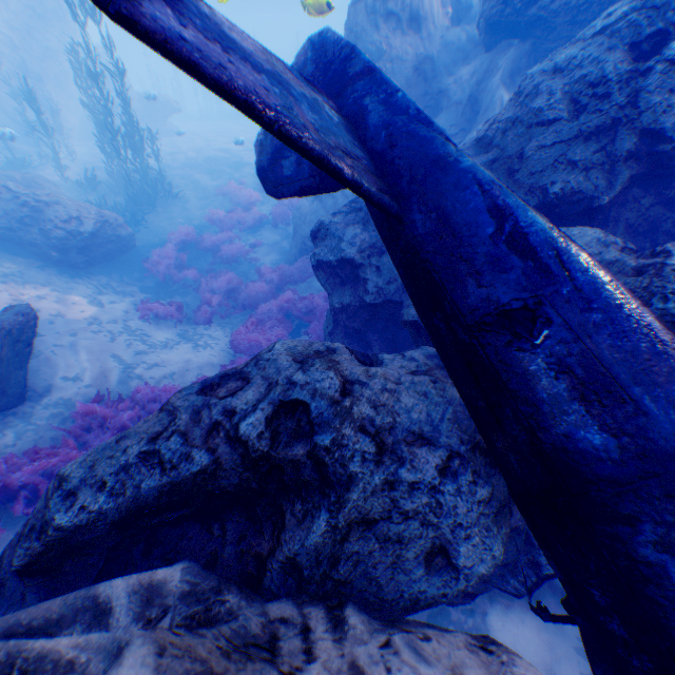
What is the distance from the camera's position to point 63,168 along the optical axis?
50.9 feet

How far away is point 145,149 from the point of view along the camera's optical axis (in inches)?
633

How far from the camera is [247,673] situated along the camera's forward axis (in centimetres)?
142

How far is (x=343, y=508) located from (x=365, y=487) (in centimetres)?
22

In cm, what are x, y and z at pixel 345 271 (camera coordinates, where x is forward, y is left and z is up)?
(599, -14, 117)

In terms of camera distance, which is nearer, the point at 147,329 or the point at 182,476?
the point at 182,476

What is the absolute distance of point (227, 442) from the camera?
255 cm

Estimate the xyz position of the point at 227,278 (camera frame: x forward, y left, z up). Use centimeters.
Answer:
(1219, 398, 211)

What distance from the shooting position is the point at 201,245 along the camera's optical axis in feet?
44.4

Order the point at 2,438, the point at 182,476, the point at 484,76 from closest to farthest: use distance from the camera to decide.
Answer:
the point at 182,476, the point at 2,438, the point at 484,76

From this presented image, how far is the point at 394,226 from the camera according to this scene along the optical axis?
314cm

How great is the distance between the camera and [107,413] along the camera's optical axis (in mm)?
6270

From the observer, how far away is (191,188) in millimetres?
18141

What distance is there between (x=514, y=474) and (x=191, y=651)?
2.20 m

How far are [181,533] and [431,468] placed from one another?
90.5 inches

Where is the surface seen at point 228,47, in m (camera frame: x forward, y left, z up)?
(2.23, 0.72, 1.91)

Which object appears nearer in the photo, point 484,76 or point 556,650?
point 556,650

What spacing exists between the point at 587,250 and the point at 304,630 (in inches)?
174

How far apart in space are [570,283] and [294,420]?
7.31ft

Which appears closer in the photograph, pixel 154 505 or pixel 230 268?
pixel 154 505

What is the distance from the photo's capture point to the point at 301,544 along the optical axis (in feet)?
8.08

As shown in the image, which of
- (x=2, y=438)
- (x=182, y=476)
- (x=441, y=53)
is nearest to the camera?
(x=182, y=476)

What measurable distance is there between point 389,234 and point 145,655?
10.4ft
